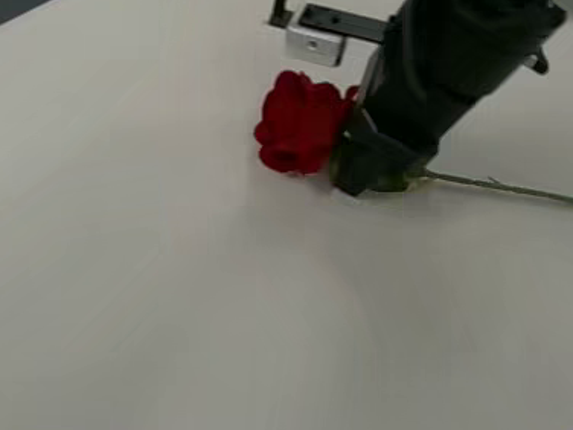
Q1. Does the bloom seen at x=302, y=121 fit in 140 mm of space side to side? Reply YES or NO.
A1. YES

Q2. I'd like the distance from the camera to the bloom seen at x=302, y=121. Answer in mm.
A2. 443 mm

